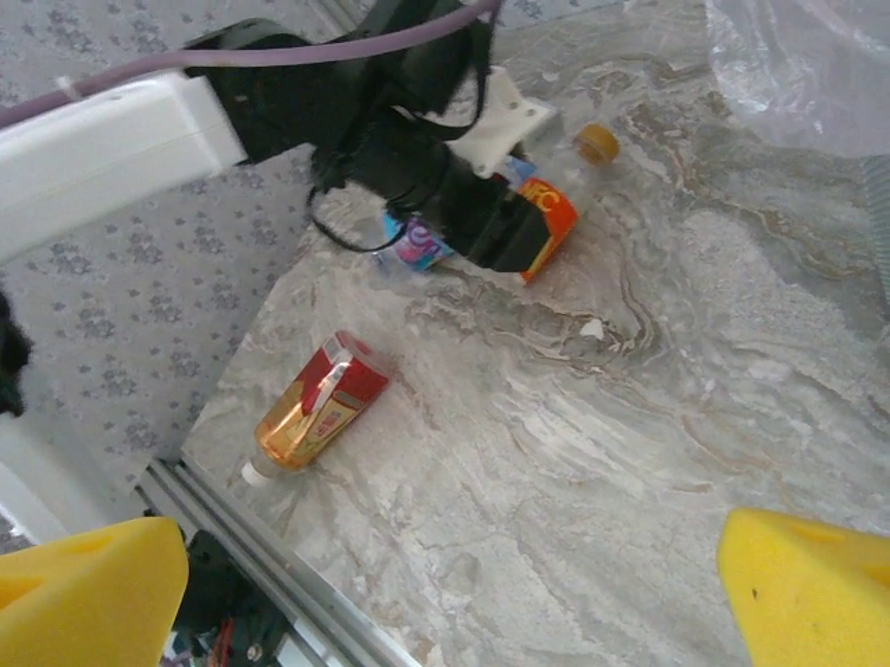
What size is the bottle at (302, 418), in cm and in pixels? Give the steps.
Actual span ≈ 18.7 cm
Opposite edges: (243, 478), (371, 350)
Apparent span = sqrt((371 - 243)^2 + (478 - 350)^2) = 181 px
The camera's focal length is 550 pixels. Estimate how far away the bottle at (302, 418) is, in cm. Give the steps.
Depth = focal length * actual span / apparent span = 550 * 18.7 / 181 = 56.8 cm
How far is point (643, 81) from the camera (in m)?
0.55
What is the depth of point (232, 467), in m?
0.66
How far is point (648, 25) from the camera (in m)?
0.58
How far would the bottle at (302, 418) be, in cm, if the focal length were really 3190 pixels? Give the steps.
Depth = focal length * actual span / apparent span = 3190 * 18.7 / 181 = 329.6 cm
